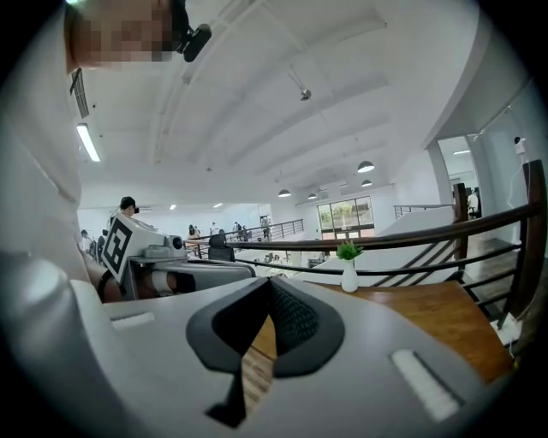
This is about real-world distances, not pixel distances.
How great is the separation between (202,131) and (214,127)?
0.334m

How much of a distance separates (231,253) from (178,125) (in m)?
3.122

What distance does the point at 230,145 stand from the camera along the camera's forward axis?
3713mm

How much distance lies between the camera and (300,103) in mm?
2456

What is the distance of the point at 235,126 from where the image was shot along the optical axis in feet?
9.569

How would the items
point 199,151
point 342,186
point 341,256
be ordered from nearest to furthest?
point 341,256, point 199,151, point 342,186

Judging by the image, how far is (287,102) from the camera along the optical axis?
2396 millimetres

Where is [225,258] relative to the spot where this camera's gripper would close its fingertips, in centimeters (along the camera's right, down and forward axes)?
(-48.9, 44.2, 125.2)

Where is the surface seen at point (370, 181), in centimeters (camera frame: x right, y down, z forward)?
(472.3, -154.3, 513.9)

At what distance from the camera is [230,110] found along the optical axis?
7.630ft

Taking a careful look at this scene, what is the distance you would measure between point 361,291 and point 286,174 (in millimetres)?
6253

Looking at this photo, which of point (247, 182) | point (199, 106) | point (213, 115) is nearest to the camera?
point (199, 106)

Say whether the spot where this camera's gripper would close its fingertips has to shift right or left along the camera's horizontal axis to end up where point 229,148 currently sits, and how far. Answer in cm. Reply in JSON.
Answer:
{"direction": "left", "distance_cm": 131.7}

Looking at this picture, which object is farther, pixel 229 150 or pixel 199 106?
pixel 229 150

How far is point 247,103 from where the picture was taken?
2128 mm

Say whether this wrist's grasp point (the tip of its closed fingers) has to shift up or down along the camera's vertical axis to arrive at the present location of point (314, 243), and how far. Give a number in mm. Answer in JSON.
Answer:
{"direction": "down", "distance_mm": 164}

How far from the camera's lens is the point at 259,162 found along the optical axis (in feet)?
16.633

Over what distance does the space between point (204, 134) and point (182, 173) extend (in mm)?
1572

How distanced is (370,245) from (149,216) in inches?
288.98

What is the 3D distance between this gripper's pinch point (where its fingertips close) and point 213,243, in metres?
1.585

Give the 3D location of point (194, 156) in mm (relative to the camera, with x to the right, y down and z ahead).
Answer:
(-2431, -1884, 3638)

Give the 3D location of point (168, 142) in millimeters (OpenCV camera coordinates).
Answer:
(-2641, -1869, 2587)

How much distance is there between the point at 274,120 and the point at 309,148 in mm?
1902

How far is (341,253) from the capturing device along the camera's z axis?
26.21 inches

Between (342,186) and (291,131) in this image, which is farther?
(342,186)

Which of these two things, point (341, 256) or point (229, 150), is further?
point (229, 150)

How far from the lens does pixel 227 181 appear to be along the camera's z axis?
4881 millimetres
